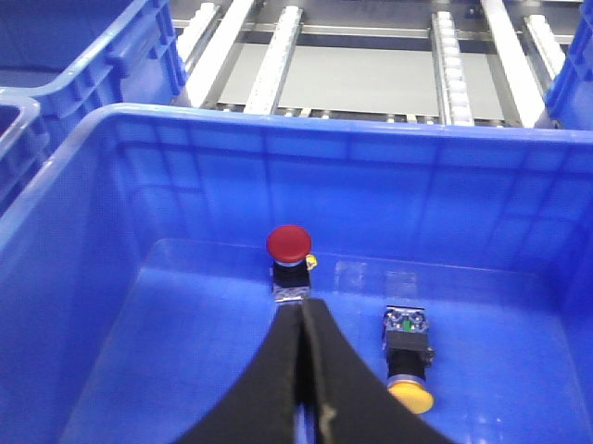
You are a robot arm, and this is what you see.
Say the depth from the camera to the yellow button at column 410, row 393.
about 0.339 m
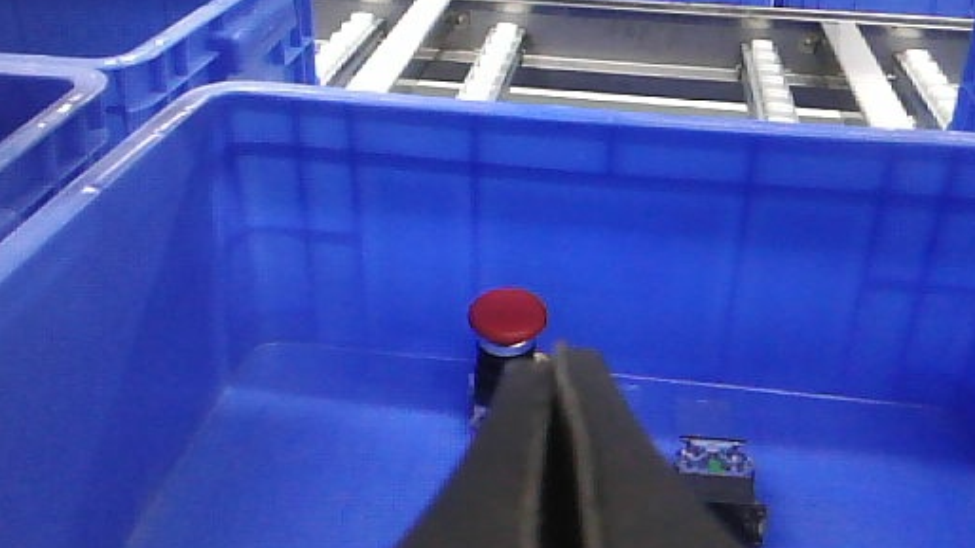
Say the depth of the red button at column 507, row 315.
about 0.441 m
